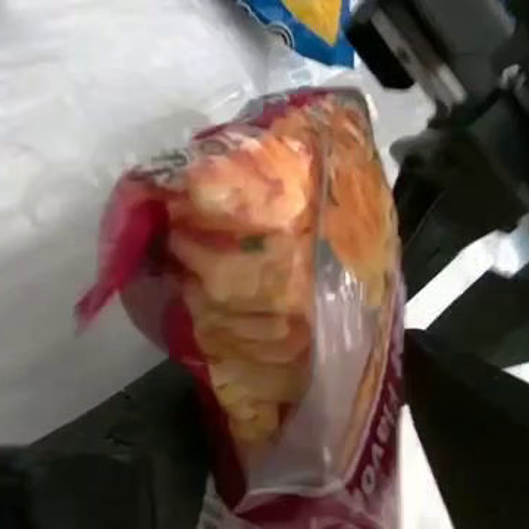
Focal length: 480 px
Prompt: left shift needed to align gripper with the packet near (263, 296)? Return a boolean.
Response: true

